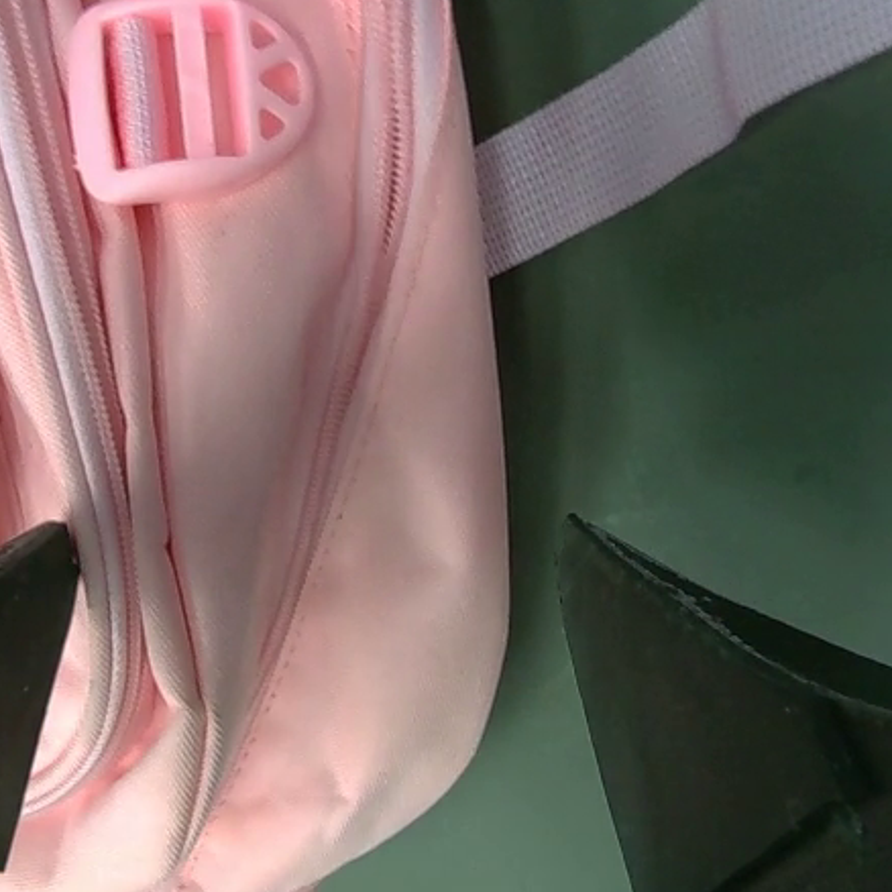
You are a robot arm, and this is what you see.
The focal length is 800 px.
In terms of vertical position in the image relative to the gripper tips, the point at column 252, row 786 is further down.
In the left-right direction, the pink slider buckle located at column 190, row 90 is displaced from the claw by 19 millimeters to the left.
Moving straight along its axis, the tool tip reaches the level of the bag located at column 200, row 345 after 14 millimeters.
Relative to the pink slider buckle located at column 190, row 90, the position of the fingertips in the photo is lower.
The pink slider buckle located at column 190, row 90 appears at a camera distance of 121 millimeters.
